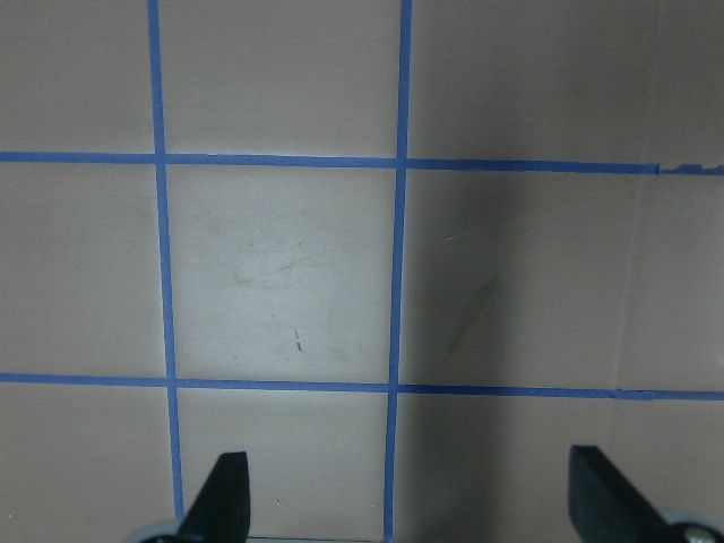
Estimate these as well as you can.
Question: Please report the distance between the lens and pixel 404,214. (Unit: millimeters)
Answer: 529mm, roughly.

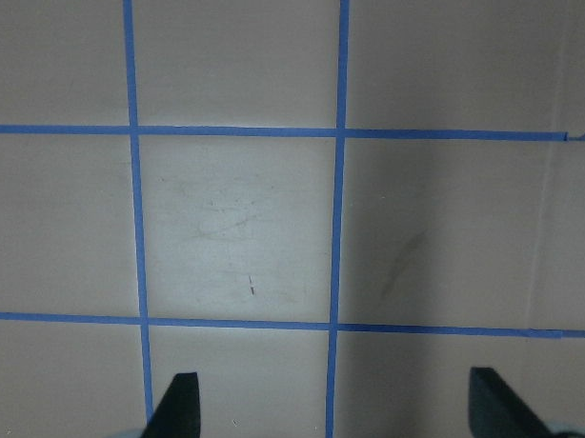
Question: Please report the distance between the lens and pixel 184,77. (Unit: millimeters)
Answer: 502mm, roughly.

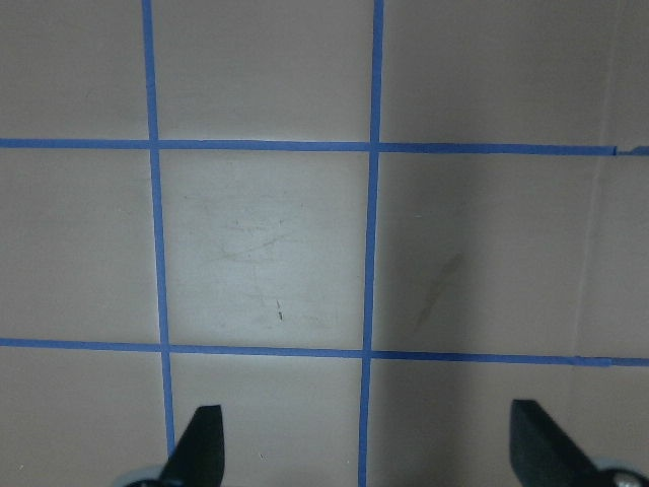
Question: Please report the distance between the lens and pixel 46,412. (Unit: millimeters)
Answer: 584mm, roughly.

